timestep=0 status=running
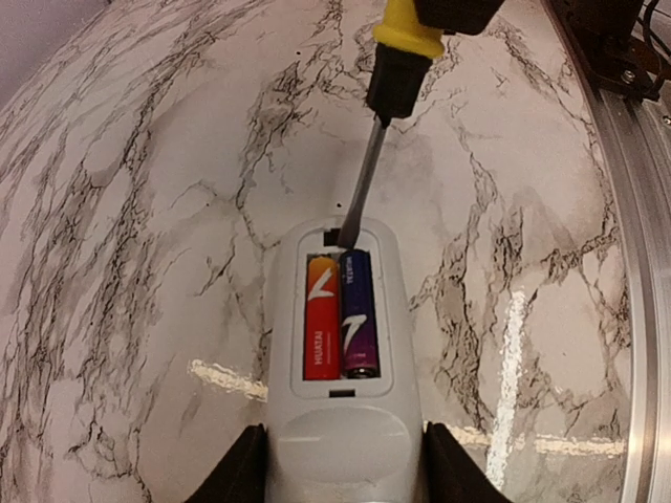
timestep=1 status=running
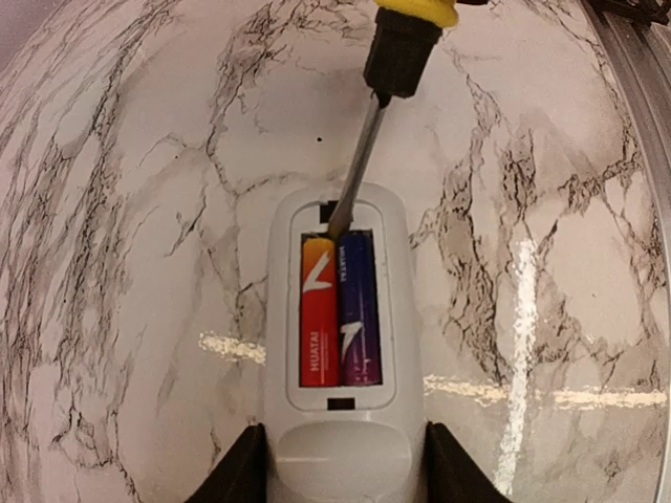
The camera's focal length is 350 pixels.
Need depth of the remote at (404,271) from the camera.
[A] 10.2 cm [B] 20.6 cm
[A]
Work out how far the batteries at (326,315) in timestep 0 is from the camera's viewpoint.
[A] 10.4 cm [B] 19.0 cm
[A]
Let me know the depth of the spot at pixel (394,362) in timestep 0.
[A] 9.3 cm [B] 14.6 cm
[A]
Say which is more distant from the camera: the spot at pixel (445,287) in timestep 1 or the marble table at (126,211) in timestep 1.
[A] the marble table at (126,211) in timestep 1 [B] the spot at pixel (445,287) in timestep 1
[A]
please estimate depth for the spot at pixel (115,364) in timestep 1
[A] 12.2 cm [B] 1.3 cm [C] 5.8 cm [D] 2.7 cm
[A]
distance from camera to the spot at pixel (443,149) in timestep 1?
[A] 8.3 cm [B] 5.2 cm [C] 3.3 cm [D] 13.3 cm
[D]
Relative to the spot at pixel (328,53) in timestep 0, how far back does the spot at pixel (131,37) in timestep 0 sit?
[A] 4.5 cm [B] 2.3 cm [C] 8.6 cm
[C]
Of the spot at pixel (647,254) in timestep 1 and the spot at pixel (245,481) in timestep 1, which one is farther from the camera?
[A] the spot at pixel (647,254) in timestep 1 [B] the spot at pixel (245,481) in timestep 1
[A]
